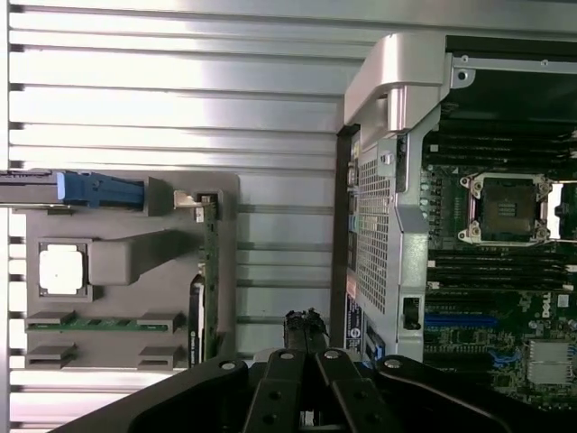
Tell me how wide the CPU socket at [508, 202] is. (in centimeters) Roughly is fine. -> about 8 centimeters
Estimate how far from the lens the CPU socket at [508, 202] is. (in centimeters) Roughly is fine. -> about 36 centimeters
